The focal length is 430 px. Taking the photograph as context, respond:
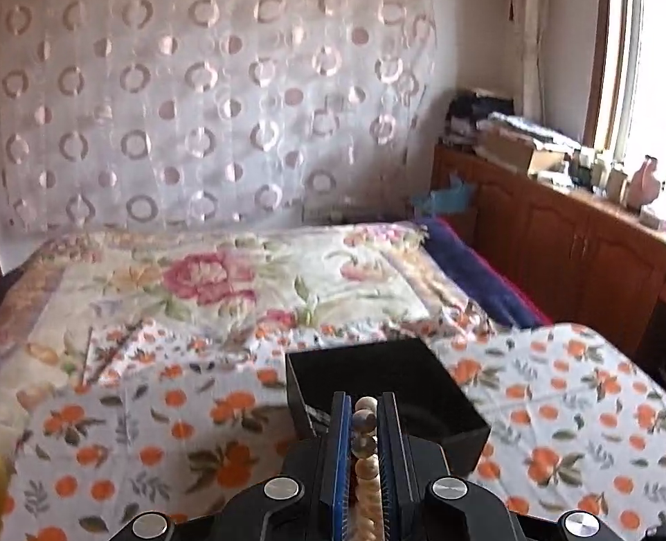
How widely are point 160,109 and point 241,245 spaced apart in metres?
0.976

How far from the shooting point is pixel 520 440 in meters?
0.334

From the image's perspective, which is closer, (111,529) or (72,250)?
(111,529)

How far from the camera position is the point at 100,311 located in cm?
94.3

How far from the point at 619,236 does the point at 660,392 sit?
1.102 m

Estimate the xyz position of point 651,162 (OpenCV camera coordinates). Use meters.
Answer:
(1.233, -0.452, 1.289)

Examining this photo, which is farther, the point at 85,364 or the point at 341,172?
the point at 341,172

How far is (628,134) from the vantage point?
5.378 ft

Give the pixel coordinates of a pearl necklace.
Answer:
(368, 493)

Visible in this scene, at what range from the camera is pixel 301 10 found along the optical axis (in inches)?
70.57

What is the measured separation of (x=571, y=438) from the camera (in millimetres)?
332

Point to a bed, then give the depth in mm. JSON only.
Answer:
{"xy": [226, 285], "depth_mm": 1130}

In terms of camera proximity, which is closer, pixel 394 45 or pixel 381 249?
pixel 381 249

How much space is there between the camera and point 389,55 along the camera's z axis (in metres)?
2.003

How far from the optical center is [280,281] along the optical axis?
3.830 feet

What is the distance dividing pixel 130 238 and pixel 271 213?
97.0cm

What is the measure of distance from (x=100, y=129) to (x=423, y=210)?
5.280 ft

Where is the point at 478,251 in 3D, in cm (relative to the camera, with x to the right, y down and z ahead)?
(72.4, -9.9, 205.1)

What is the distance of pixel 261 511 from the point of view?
0.070 m
